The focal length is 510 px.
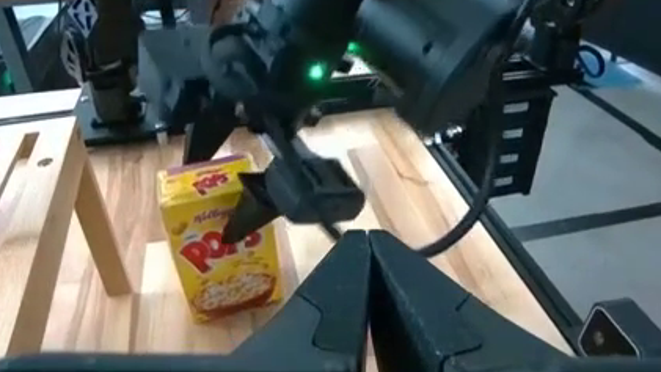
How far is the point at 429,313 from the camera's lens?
70 mm

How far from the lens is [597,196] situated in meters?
1.890

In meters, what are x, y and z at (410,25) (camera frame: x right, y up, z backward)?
(0.037, 0.074, -0.234)

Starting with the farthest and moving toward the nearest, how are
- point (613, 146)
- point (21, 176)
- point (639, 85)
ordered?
point (639, 85), point (613, 146), point (21, 176)

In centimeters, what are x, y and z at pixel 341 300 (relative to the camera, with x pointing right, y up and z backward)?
(0.2, -1.6, -7.2)

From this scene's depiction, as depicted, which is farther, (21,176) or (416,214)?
(416,214)

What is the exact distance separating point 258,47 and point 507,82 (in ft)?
1.697

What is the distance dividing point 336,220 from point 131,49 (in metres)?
0.402

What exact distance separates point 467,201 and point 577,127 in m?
2.069

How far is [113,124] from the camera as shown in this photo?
2.082 ft

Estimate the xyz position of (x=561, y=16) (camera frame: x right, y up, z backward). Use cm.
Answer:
(30.9, 22.8, -67.3)

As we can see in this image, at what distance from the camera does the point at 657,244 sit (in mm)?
1676

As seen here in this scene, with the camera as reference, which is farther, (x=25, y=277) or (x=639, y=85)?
(x=639, y=85)

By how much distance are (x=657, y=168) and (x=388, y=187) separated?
1.946 meters

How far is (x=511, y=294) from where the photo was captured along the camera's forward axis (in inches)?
16.63

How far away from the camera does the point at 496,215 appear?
1.645ft

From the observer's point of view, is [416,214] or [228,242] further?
[416,214]

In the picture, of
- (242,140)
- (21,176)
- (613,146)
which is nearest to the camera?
(21,176)

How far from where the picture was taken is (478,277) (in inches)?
17.31

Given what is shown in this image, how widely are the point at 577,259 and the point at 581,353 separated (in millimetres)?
1409

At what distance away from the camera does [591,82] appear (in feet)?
9.016

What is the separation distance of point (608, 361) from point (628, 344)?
0.337 m

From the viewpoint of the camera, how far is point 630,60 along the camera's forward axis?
9.625ft
